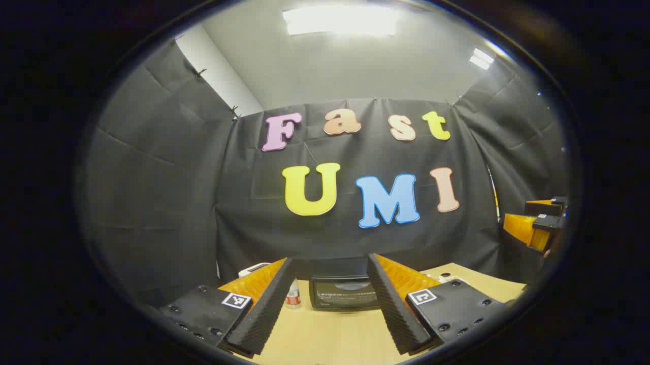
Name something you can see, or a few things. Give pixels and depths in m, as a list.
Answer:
- black electric oven [345,293]: 0.467 m

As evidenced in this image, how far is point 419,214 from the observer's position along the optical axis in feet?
2.75

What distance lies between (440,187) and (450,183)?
4.04 inches

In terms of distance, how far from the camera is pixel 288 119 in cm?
122.5

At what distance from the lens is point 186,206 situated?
0.67 metres

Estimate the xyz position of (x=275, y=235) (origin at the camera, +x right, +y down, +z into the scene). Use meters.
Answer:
(-0.299, 0.339, 0.898)

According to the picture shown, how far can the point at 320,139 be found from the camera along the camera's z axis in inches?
43.22

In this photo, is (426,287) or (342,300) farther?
(342,300)

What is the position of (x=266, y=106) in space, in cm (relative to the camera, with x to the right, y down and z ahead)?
(-107.1, -163.6, 247.7)

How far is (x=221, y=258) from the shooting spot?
2.824 feet

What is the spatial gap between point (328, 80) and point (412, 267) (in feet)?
8.71

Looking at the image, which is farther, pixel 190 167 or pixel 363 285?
pixel 190 167

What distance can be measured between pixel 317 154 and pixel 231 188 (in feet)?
2.12

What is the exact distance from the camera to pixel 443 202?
0.83m

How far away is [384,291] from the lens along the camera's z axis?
0.08 metres

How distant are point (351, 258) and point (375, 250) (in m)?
0.14

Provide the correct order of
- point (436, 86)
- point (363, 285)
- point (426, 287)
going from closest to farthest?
point (426, 287)
point (363, 285)
point (436, 86)

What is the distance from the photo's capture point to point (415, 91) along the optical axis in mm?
1772
